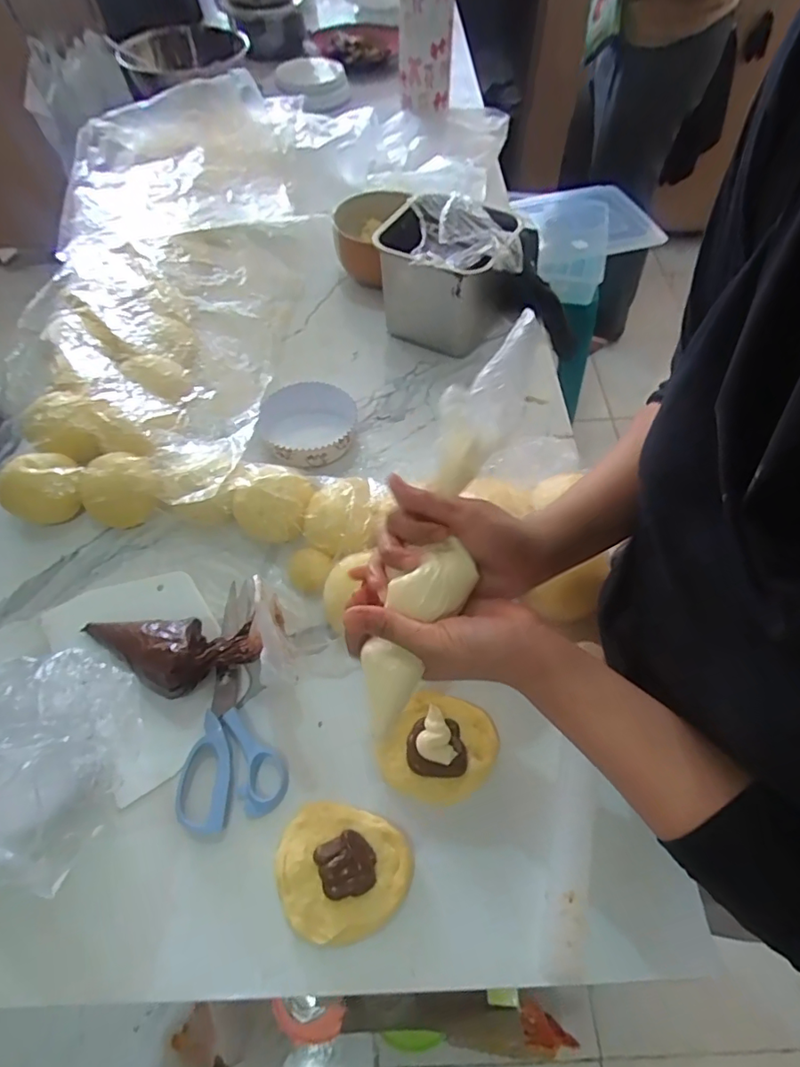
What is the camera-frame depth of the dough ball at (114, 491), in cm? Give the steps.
Edge pixels: (79, 490), (158, 490)
Physical size across the view ≈ 7.5 cm
Apparent size = 158 - 79 = 79 px
Focal length ≈ 530 px
Distance from the camera = focal length × physical size / apparent size = 530 × 7.5 / 79 = 50.3 cm
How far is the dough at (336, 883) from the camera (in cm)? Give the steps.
Edge pixels: (339, 803), (339, 946)
Physical size across the view ≈ 9.8 cm
Apparent size = 946 - 803 = 143 px
Distance from the camera = focal length × physical size / apparent size = 530 × 9.8 / 143 = 36.3 cm
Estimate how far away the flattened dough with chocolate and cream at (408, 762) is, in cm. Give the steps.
Edge pixels: (474, 704), (406, 795)
Physical size across the view ≈ 8.6 cm
Apparent size = √((474 - 406)² + (795 - 704)²) = 114 px
Distance from the camera = focal length × physical size / apparent size = 530 × 8.6 / 114 = 40.0 cm
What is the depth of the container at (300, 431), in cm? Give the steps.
Edge pixels: (256, 424), (357, 424)
Physical size across the view ≈ 10.7 cm
Apparent size = 357 - 256 = 101 px
Distance from the camera = focal length × physical size / apparent size = 530 × 10.7 / 101 = 56.1 cm
